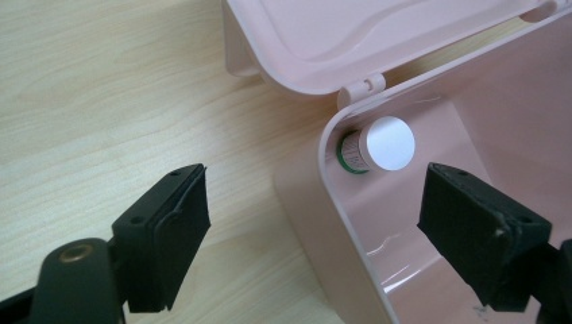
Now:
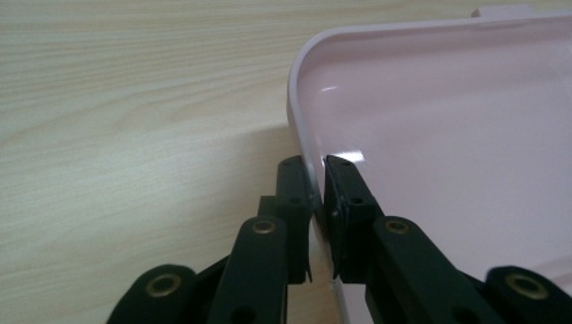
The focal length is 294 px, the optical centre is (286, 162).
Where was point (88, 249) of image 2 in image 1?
[53, 96]
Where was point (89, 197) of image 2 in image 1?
[43, 56]
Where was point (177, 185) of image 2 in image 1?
[117, 39]
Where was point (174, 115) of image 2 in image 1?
out of view
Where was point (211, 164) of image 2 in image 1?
[142, 19]
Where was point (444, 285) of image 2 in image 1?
on the gripper
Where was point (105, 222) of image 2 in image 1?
[63, 73]
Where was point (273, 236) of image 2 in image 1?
on the gripper
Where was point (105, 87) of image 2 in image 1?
out of view
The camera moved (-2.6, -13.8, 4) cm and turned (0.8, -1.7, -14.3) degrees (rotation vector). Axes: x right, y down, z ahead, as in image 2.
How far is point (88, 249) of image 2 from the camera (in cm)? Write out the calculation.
Match in image 1: (53, 96)
Lens distortion: small
Without the rotation = (53, 96) rotated by (-0.8, 1.7, 14.3) degrees = (90, 49)
Parallax in y = 49 - 249 = -200 px
Pixels from centre = 49 - 162 = -113 px
Depth = (focal length * move down - pixels from centre * move ahead) / parallax = (294 * (-13.8) - (-113) * 4) / (-200) = (-4057.2 - (-452)) / (-200) = -3605.2 / (-200) = 18.0 cm
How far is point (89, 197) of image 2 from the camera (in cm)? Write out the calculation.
Match in image 1: (43, 56)
Lens distortion: small
Without the rotation = (43, 56) rotated by (-0.8, 1.7, 14.3) degrees = (91, 9)
Parallax in y = 9 - 197 = -188 px
Pixels from centre = 9 - 162 = -153 px
Depth = (focal length * move down - pixels from centre * move ahead) / parallax = (294 * (-13.8) - (-153) * 4) / (-188) = (-4057.2 - (-612)) / (-188) = -3445.2 / (-188) = 18.3 cm
